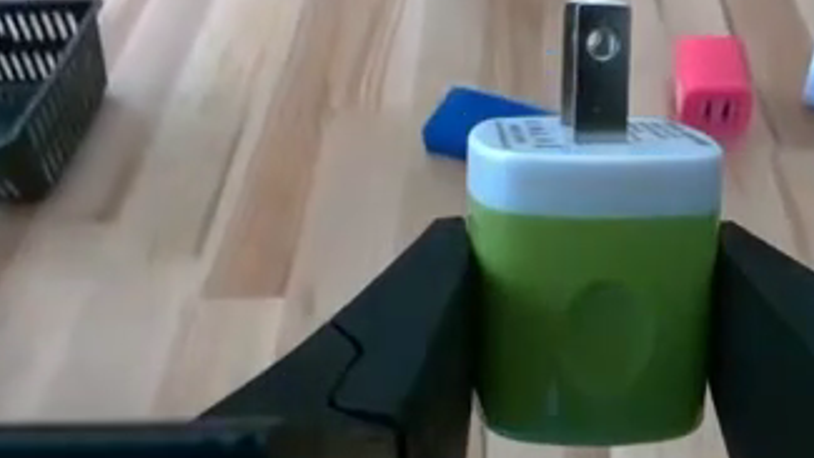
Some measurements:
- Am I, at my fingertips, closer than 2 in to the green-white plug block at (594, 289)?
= Yes
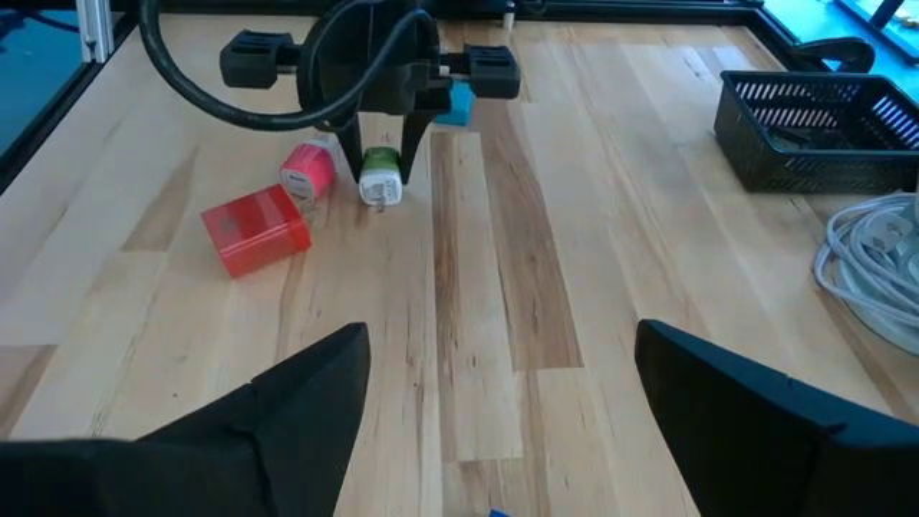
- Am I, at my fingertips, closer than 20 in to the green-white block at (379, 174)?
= Yes
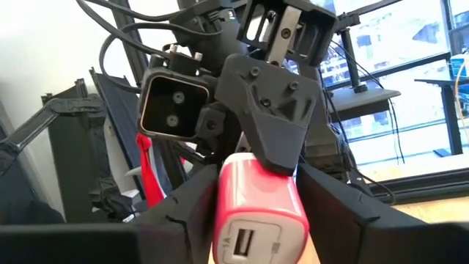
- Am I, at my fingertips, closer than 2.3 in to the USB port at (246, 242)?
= Yes
